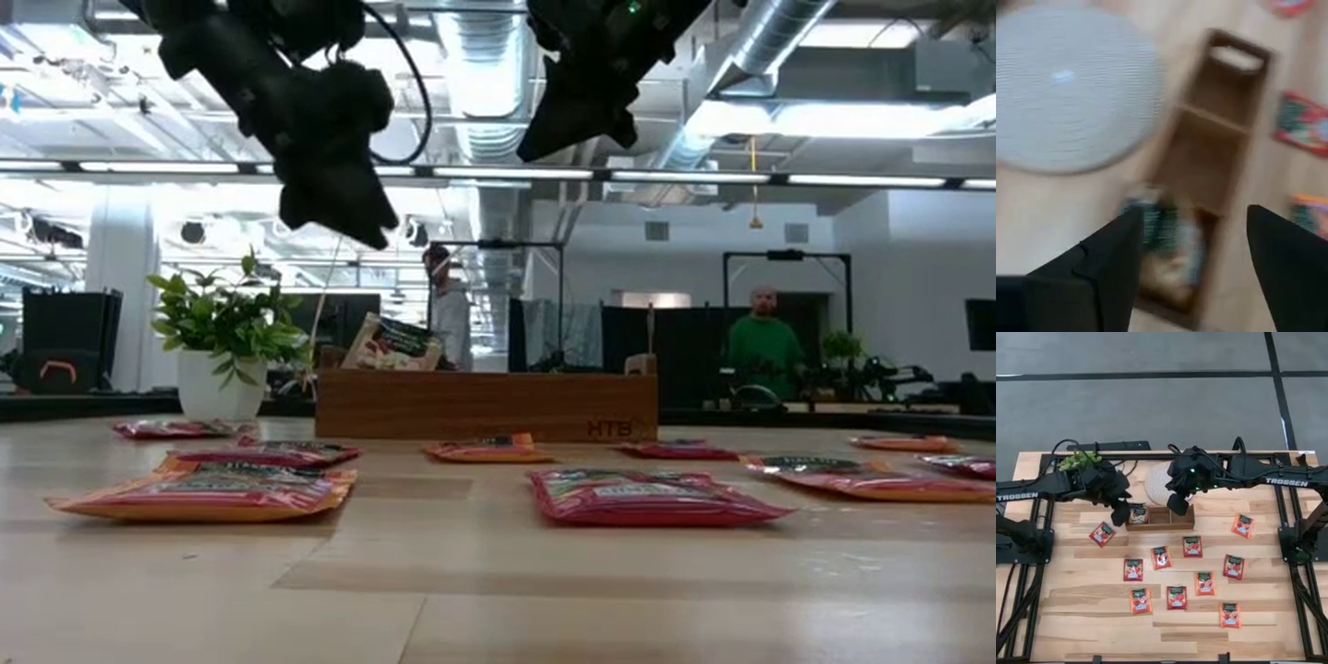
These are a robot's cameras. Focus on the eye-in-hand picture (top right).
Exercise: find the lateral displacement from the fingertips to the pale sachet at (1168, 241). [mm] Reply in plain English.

Relative to the jaws, the side-to-side position of the pale sachet at (1168, 241) is 11 millimetres to the left.

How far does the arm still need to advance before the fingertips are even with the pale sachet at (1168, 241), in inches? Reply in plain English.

Along where the gripper points, the separation between its tips and the pale sachet at (1168, 241) is 2.5 inches.

